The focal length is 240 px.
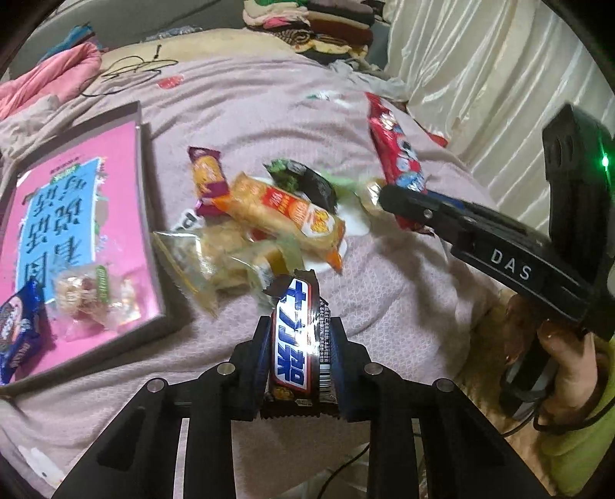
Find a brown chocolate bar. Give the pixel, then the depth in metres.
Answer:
(298, 338), 0.106 metres

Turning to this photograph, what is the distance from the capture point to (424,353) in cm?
15.8

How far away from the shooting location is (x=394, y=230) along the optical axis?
0.681ft

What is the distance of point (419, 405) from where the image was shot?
0.062m

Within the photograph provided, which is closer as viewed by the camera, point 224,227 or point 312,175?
point 224,227

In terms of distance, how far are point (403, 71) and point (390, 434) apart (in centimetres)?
198.4

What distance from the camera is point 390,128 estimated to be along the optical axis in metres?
0.135

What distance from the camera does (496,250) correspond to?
0.230 feet

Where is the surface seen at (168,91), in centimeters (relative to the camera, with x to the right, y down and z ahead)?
(-23.0, -29.4, 27.7)

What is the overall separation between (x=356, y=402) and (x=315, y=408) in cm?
4.3

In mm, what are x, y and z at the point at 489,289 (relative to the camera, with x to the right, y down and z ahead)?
(216, 31, 210)

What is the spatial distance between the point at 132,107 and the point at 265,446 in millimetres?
387

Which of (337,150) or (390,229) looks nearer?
(390,229)

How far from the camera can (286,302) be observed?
113 millimetres

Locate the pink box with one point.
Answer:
[77, 215]

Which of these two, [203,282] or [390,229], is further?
[390,229]

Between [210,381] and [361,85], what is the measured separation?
58.66 inches

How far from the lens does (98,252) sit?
0.439 ft

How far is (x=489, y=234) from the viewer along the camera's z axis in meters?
0.073
